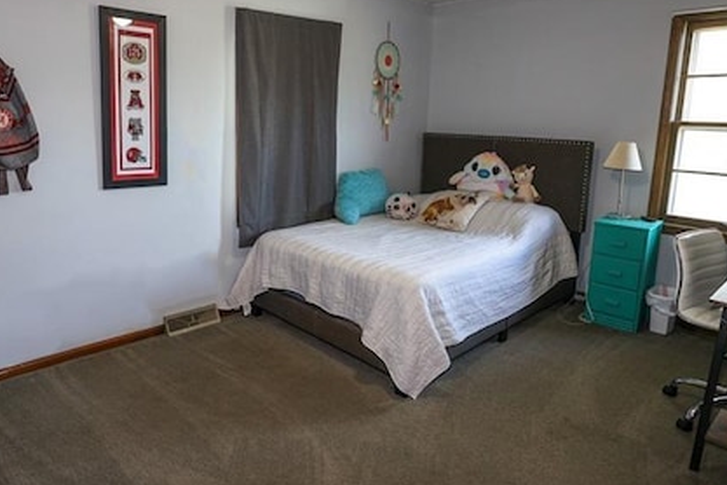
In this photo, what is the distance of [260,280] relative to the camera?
360 cm

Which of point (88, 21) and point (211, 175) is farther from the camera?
point (211, 175)

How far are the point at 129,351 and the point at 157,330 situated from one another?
27 centimetres

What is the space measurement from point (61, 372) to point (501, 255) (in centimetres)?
264

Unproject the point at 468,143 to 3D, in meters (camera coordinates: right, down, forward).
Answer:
(0.88, -0.86, 4.67)

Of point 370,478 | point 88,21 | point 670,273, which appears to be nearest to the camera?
point 370,478

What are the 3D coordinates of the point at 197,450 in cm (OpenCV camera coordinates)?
(-72, 89, 227)

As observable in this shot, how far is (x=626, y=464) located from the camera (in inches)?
95.3

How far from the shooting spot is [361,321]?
2996mm

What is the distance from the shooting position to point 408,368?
277cm

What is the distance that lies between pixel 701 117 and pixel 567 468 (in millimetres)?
2681

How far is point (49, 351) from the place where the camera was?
286 cm

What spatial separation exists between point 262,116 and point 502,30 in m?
2.23

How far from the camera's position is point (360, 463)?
2.29 m

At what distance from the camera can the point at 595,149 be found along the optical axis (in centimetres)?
413

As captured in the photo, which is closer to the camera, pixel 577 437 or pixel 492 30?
pixel 577 437

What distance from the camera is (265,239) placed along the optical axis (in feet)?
11.7

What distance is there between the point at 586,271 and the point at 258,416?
9.46ft

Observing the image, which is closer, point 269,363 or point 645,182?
point 269,363

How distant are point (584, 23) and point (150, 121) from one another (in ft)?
10.5

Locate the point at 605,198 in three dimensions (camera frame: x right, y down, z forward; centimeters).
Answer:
(177, -34, 415)

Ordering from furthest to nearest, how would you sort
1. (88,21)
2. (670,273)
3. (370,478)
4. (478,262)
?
1. (670,273)
2. (478,262)
3. (88,21)
4. (370,478)

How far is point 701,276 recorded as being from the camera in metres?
3.07
